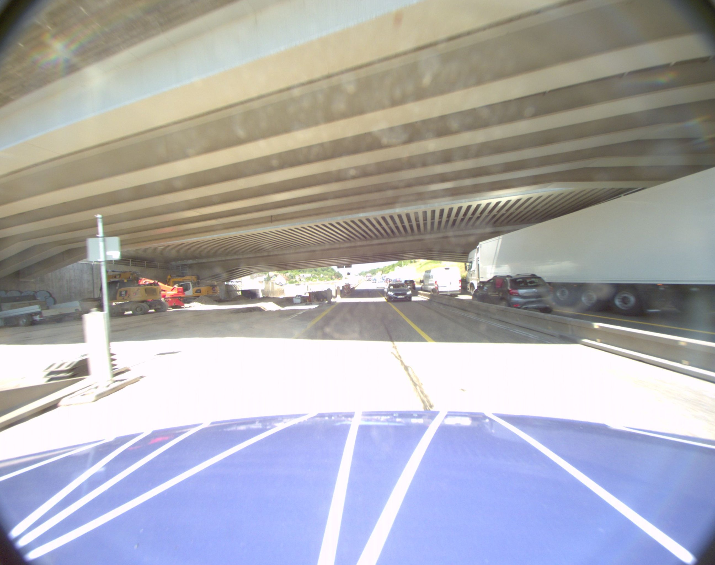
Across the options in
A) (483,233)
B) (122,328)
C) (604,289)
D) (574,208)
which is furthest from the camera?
(483,233)

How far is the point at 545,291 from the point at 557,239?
4013 millimetres

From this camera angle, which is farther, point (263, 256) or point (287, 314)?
point (263, 256)

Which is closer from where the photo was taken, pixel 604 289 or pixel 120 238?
pixel 604 289

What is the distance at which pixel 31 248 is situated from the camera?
16.6 metres

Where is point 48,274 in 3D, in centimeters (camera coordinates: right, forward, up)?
(-2736, 2216, 95)

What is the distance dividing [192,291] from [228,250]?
23.4 feet

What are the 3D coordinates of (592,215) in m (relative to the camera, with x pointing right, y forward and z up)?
(8.68, 9.33, 2.58)

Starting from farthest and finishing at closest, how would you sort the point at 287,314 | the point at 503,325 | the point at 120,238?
the point at 120,238
the point at 287,314
the point at 503,325

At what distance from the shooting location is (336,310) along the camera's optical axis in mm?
15154

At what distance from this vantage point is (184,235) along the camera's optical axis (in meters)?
17.6

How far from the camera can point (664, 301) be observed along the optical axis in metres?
7.18

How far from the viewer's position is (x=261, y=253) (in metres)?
38.8

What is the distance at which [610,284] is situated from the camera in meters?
8.75

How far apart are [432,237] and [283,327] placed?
86.8ft

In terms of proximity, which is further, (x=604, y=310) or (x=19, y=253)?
(x=19, y=253)

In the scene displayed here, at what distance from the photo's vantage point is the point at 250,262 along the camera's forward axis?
135 ft

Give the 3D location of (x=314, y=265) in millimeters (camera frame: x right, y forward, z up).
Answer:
(-8108, 45508, 3600)

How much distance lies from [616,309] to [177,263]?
53215 mm

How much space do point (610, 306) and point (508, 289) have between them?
334 centimetres

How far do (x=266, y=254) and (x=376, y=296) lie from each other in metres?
21.5

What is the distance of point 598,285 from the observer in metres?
9.17

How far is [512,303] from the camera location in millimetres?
9459
